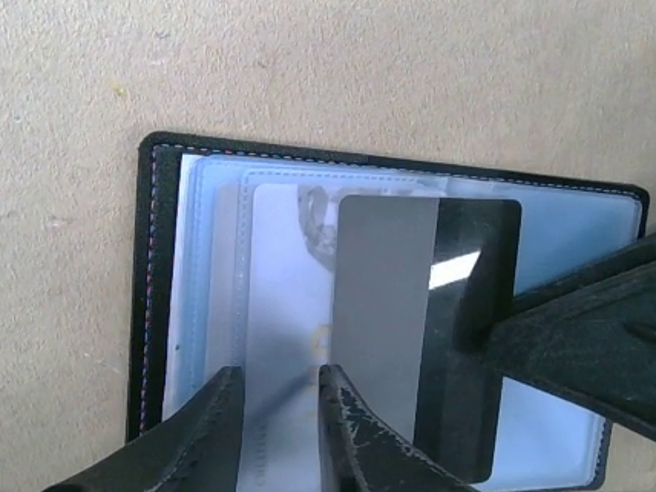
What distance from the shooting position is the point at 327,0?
155 mm

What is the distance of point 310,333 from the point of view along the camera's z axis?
160mm

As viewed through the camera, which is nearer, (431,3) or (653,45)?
(431,3)

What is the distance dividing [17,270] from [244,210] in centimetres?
5.5

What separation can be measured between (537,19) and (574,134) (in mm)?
36

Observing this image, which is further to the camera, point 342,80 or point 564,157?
point 564,157

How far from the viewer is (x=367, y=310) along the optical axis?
0.164 meters

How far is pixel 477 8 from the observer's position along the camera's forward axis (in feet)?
0.560

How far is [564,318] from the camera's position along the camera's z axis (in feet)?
0.498

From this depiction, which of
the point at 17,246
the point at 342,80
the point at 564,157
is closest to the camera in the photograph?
the point at 17,246

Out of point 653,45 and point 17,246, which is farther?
point 653,45

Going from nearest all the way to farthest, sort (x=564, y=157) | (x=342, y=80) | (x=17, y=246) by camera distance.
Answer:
(x=17, y=246)
(x=342, y=80)
(x=564, y=157)

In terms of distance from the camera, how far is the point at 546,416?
0.194m

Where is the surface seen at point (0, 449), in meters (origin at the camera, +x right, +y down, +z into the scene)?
(-0.080, 0.050, 0.141)

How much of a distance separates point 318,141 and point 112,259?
61mm

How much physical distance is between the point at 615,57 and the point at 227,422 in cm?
16.2

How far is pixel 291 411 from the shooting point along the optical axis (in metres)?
0.162

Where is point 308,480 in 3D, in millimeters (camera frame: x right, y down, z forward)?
(-6, 68, 168)

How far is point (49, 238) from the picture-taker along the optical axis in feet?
0.456

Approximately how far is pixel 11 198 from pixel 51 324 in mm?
31

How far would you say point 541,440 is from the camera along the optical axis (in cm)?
19.4

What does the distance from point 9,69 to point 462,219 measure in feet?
0.394

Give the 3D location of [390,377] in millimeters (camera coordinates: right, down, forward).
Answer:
(17, 37, 167)
